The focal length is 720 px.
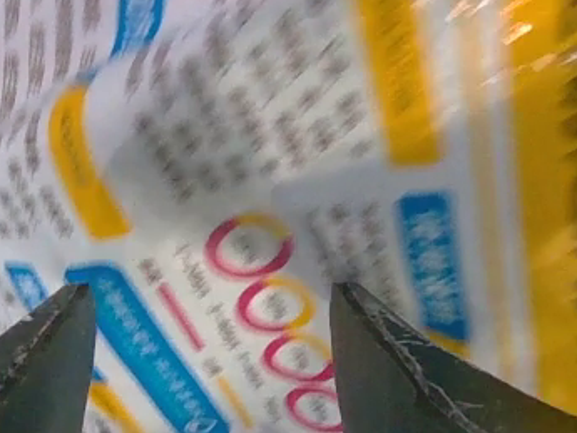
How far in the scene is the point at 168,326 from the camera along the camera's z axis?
6.51 inches

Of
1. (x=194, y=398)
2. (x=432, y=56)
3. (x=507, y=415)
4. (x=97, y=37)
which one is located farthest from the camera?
(x=194, y=398)

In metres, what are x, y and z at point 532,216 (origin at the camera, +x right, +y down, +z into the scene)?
(0.043, 0.000, 0.133)

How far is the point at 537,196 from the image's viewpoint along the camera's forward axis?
0.13 m

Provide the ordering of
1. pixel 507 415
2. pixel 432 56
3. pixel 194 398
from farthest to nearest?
1. pixel 194 398
2. pixel 432 56
3. pixel 507 415

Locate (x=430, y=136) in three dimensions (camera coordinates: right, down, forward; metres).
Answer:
(0.024, -0.014, 0.129)

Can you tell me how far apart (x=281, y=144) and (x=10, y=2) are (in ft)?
0.22

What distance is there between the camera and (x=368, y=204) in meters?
0.14

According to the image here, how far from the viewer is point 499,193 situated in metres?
0.13

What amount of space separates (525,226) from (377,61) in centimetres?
4.1

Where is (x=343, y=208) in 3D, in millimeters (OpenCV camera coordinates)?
(10, -2, 143)

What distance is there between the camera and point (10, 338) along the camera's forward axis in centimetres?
10.5

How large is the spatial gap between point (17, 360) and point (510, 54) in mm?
88

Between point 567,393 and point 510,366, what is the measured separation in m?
0.01

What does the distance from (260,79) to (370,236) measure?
1.60 inches

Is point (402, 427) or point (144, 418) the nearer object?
point (402, 427)

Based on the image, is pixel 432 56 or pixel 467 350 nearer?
pixel 432 56

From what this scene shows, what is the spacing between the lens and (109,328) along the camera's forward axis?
0.16m

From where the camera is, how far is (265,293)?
162 mm

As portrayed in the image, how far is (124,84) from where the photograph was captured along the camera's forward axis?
0.13 m

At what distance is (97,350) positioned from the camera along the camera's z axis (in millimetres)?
169

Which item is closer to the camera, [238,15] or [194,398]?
[238,15]

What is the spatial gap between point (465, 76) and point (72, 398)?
8.4 centimetres
